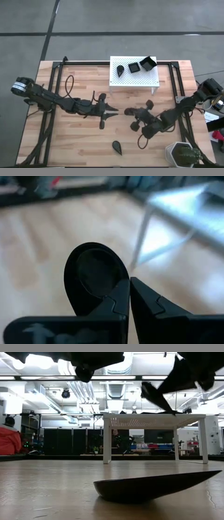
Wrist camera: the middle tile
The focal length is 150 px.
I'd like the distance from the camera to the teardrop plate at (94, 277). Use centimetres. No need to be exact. Depth: 13 centimetres.
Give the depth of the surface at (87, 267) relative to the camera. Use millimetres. 129 millimetres from the camera.
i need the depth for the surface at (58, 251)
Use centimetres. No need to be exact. About 35 centimetres.
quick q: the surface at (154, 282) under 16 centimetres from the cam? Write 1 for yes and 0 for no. 0
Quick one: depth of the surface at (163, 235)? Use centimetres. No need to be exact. 44 centimetres from the camera.
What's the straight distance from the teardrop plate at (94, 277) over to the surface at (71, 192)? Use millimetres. approx 533 millimetres
